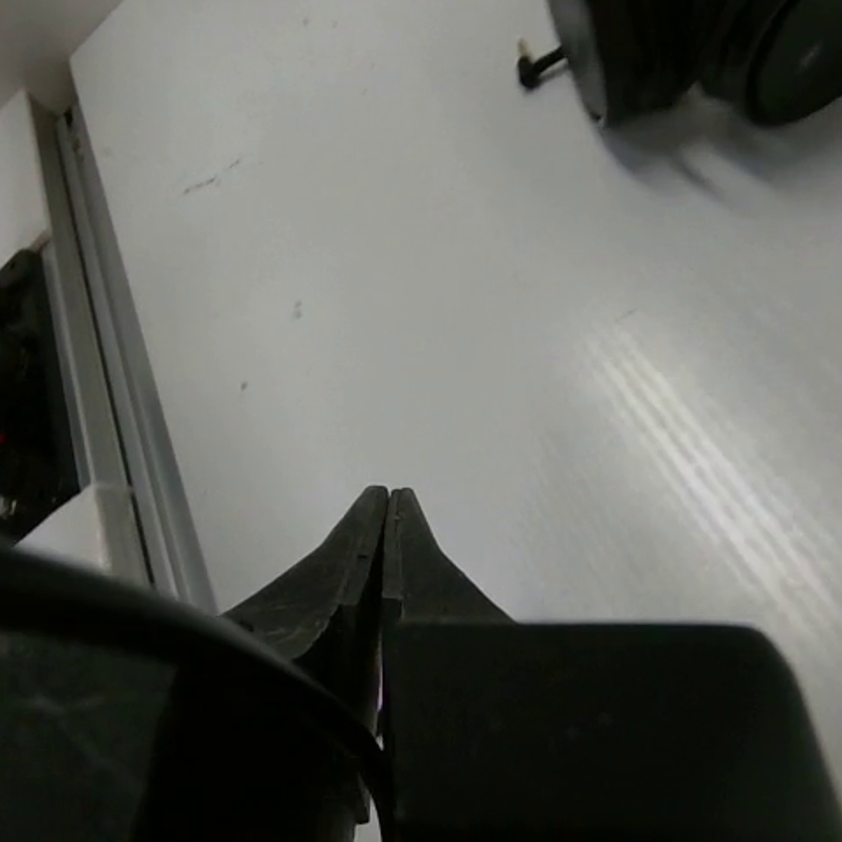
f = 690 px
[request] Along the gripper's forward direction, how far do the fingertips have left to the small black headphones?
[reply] 10.9 centimetres more.
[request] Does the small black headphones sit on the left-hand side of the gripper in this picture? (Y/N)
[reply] N
